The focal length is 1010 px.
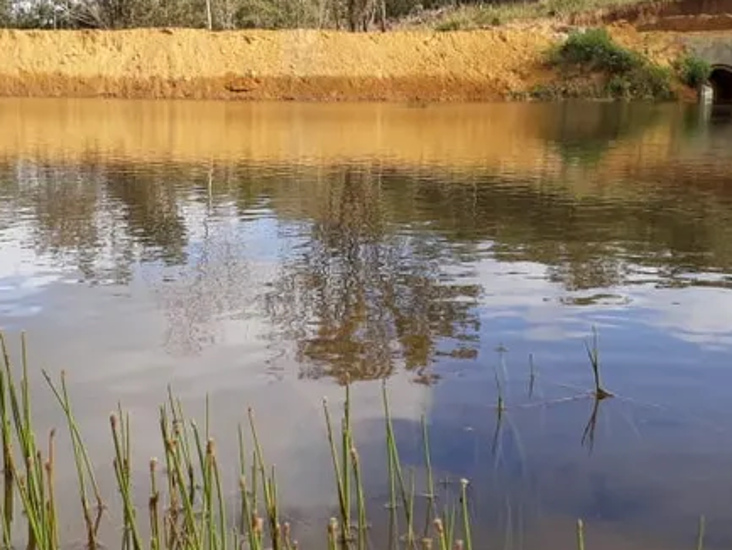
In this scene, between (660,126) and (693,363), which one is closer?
(693,363)

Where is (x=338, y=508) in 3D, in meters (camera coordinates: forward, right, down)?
(3.54, -0.10, 0.82)

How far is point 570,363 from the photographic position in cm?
525

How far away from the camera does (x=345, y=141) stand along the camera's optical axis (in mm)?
18469

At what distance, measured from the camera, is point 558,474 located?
3.88 meters

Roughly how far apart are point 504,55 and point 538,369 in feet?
99.5

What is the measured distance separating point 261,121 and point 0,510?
2076 cm

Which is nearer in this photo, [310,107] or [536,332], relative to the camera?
[536,332]

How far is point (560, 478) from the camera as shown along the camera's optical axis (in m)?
3.85

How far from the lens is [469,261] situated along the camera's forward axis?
25.9 feet

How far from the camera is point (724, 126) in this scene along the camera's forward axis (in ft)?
77.2

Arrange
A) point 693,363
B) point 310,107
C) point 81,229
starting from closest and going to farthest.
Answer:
point 693,363
point 81,229
point 310,107

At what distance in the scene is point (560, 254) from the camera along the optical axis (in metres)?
8.25

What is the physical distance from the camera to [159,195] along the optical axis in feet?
36.9

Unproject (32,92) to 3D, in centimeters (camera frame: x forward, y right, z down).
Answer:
(3153, -1057, -580)

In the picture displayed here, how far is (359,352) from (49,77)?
2908 centimetres

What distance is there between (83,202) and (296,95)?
22576mm

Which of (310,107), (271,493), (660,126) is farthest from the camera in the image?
(310,107)

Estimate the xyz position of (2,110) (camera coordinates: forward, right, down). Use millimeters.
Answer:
(25633, -9395, -4240)

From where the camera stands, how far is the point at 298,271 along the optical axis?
7.48 m

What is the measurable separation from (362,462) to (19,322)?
2739mm

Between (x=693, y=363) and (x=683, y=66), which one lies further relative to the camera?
(x=683, y=66)

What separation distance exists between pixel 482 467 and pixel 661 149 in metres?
14.5
